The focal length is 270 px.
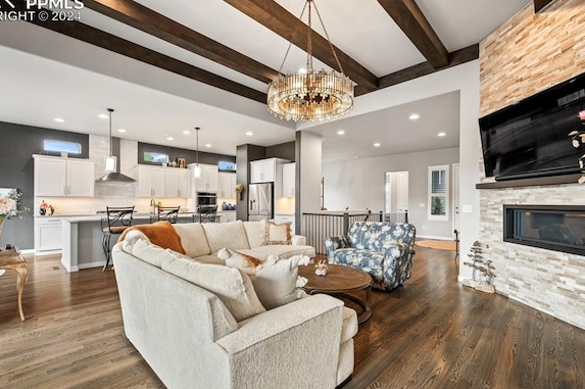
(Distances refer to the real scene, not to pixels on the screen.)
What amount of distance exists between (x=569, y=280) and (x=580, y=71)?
6.87 ft

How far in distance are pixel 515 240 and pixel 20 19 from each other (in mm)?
6473

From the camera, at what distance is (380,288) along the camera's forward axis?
12.3 ft

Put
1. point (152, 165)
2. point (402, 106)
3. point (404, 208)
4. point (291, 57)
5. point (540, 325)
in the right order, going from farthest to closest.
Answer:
point (404, 208), point (152, 165), point (402, 106), point (291, 57), point (540, 325)

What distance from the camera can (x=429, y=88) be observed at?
4598mm

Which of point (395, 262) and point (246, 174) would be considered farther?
point (246, 174)

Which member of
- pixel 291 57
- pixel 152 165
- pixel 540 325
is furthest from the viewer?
pixel 152 165

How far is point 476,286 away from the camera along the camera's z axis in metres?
3.89

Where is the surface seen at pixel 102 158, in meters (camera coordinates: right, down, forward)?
(-5.06, -0.94, 7.11)

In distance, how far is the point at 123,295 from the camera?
7.11 ft

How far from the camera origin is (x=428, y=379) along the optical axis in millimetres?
1921

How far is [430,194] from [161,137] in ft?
27.1

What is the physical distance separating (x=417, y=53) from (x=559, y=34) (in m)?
1.64

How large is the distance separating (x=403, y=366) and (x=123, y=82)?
471cm

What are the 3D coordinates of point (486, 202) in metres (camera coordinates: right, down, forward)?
(2.75, 0.12, 4.01)

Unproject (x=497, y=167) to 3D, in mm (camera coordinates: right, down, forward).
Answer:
(2664, -338, 3690)

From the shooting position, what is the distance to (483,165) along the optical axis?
159 inches

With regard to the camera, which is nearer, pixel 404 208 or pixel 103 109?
pixel 103 109

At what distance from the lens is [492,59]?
389 centimetres

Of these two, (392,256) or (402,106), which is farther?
(402,106)

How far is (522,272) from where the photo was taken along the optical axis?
3.45m

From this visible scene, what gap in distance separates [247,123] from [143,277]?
4.65 m

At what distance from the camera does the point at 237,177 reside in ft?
27.0
